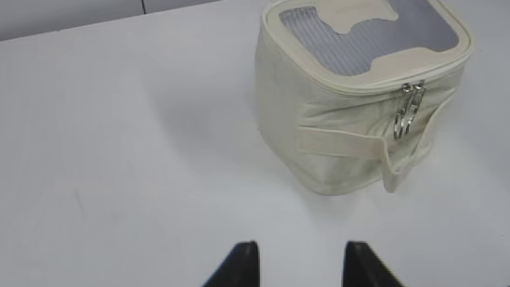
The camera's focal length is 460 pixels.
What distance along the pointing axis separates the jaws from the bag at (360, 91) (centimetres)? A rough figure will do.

Around 26cm

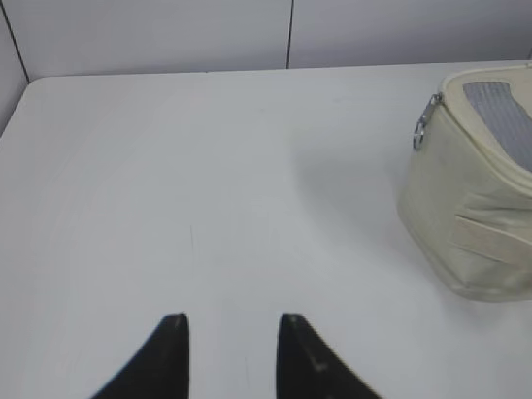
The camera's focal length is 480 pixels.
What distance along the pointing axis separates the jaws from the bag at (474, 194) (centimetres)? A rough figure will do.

Around 23cm

